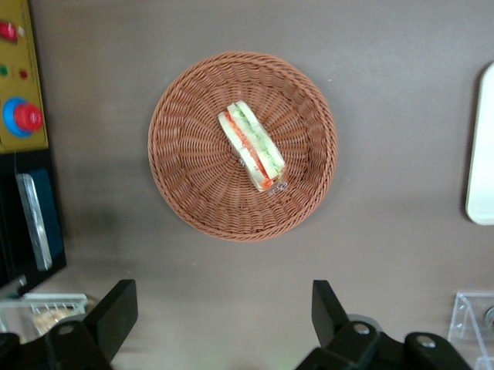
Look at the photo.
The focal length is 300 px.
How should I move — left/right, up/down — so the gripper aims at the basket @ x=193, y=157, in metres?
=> 0.082m left; 0.047m up
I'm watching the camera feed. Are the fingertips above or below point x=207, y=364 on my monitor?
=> above
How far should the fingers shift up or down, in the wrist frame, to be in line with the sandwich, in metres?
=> 0.068m up
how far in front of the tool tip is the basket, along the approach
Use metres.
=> roughly 0.365m
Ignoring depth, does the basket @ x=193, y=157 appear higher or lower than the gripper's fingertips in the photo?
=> higher
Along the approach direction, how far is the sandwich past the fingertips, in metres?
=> roughly 0.270m
